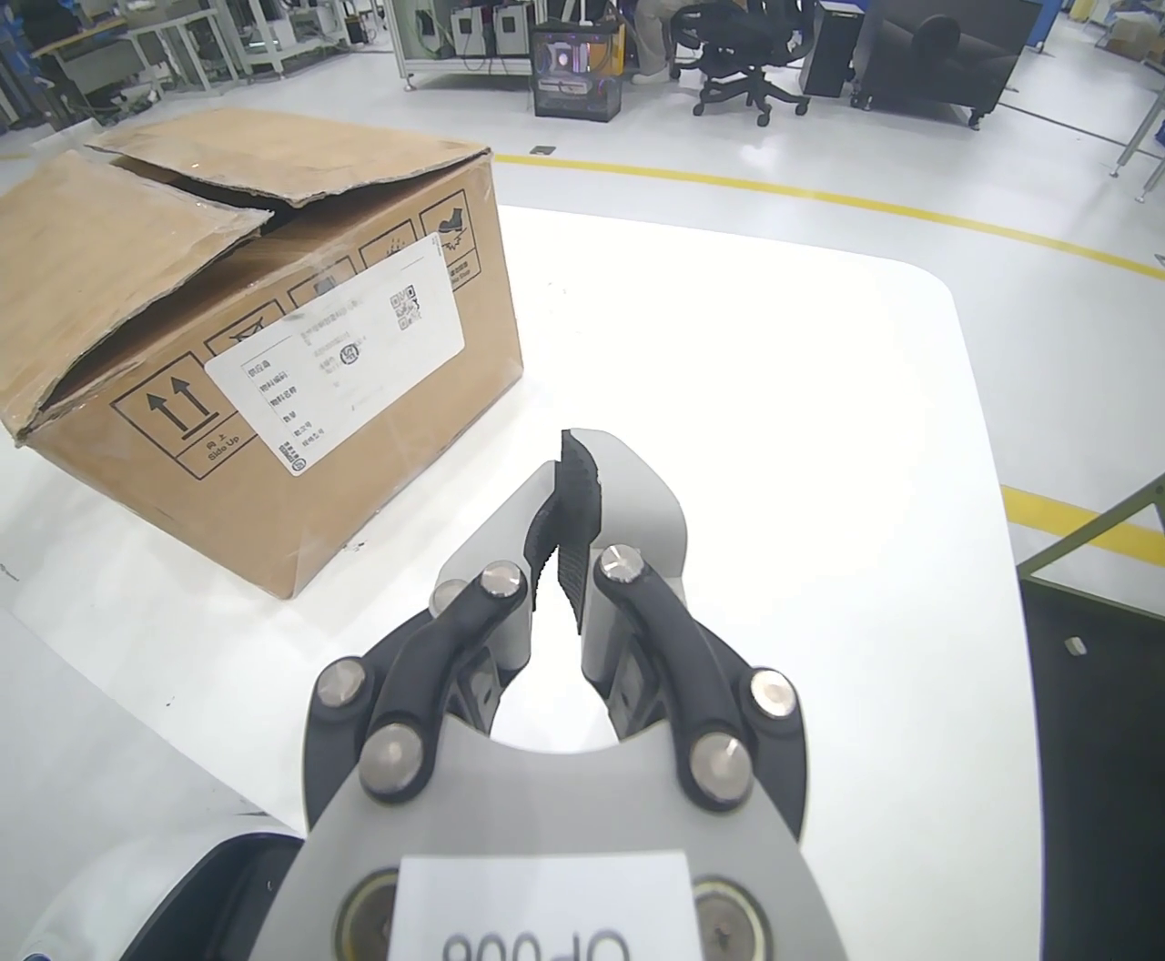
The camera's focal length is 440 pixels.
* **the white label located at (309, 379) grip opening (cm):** 7.0
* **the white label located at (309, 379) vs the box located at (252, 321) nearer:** box
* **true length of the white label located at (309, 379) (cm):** 12.6
